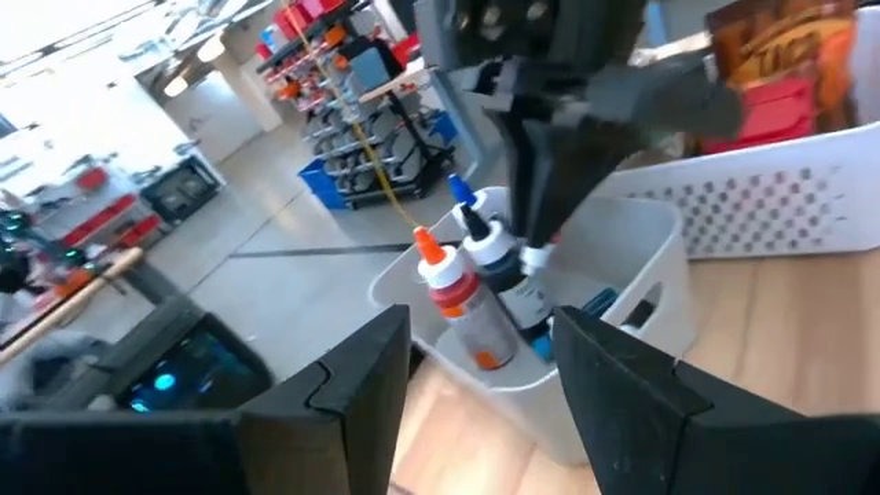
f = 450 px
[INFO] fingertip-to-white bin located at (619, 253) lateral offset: Right: 11.0 centimeters.
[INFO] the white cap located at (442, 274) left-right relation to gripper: Left.
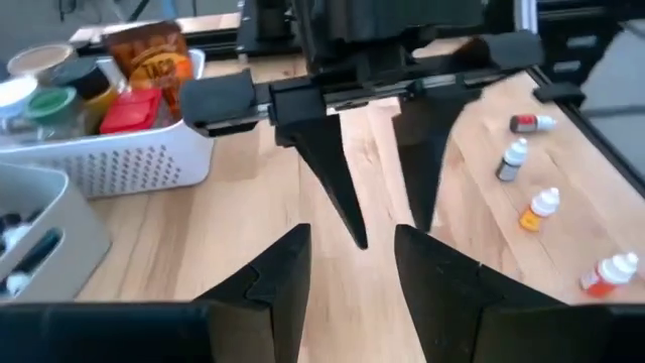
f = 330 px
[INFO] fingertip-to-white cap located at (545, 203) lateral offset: Right: 17.8 centimeters.
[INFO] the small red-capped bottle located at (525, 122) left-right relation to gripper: Right.
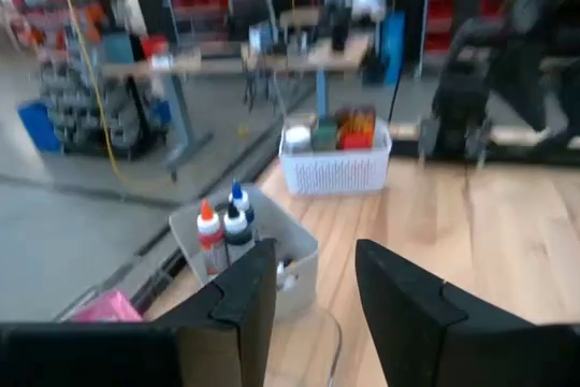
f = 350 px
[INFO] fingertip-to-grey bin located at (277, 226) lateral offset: Left: 2.4 centimeters.
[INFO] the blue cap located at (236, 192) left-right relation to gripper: Left.
